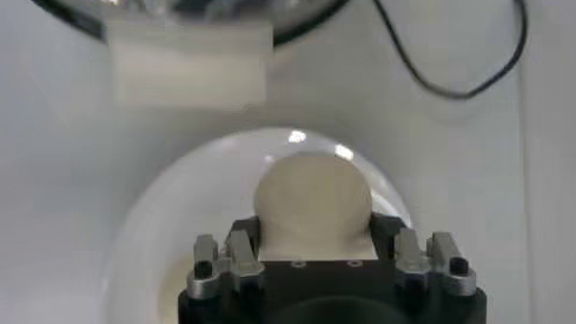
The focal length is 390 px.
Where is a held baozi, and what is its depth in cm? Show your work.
Location: (312, 203)
Endpoints: (255, 206), (371, 204)
Size in the image = √((371 - 255)² + (206 - 204)²) = 116 px
Actual size ≈ 6.8 cm
Distance = focal length · actual size / size in the image = 390 · 6.8 / 116 = 22.9 cm
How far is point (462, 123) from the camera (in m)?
0.454
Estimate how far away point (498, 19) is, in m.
0.470
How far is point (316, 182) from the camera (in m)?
0.229
